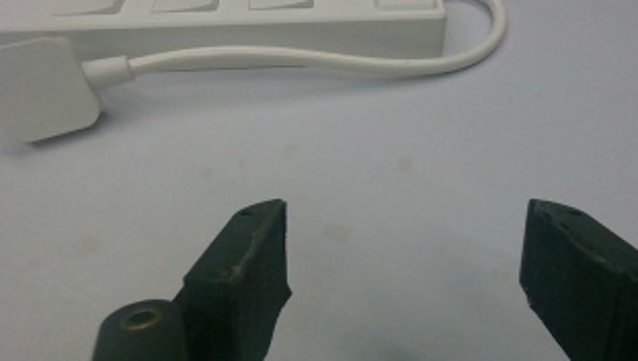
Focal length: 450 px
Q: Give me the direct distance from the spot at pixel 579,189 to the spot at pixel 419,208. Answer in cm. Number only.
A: 6
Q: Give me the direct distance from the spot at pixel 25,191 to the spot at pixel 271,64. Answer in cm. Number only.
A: 12
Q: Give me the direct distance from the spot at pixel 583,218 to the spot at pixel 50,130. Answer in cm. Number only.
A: 20
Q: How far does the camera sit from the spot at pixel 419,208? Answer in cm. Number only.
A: 17
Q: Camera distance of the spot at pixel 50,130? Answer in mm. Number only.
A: 195
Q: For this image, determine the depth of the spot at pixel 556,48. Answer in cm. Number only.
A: 22
